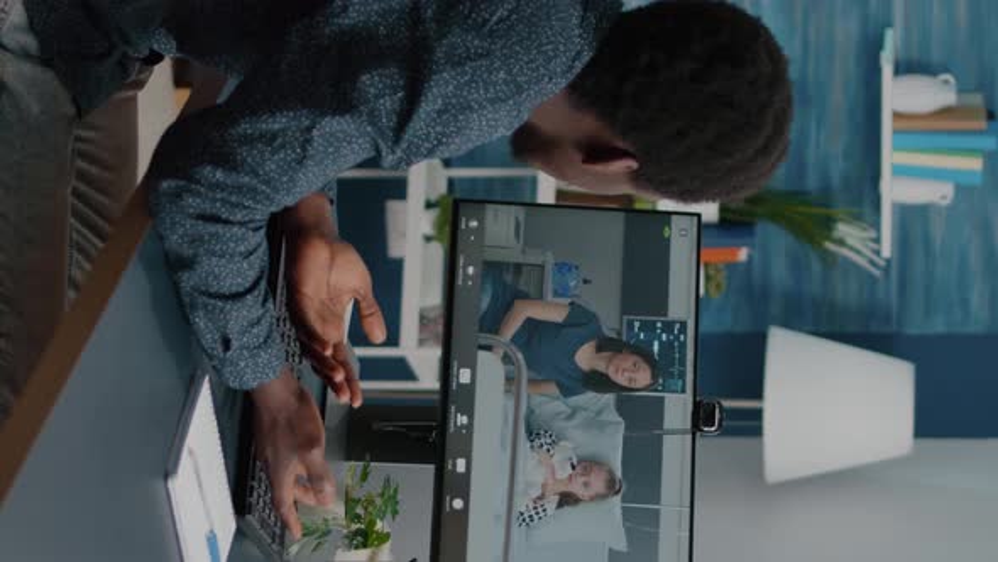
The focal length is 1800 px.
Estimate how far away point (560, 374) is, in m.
2.623
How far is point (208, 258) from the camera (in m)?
2.171
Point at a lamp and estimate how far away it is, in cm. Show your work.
Location: (831, 407)
Edges: (726, 403), (914, 408)
Span in the image = √((914 - 726)² + (408 - 403)²) = 188 px
Physical span ≈ 38.1 cm
Depth = focal length · physical span / span in the image = 1800 · 38.1 / 188 = 364.8 cm
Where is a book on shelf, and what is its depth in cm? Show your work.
Location: (948, 117)
Edges: (893, 126), (987, 110)
Span in the image = √((987 - 893)² + (126 - 110)²) = 95 px
Physical span ≈ 21.0 cm
Depth = focal length · physical span / span in the image = 1800 · 21.0 / 95 = 397.9 cm
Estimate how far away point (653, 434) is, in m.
2.648
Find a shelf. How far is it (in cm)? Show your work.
Location: (887, 141)
Edges: (885, 258), (888, 27)
Span in the image = √((888 - 885)² + (258 - 27)²) = 231 px
Physical span ≈ 51.1 cm
Depth = focal length · physical span / span in the image = 1800 · 51.1 / 231 = 398.2 cm
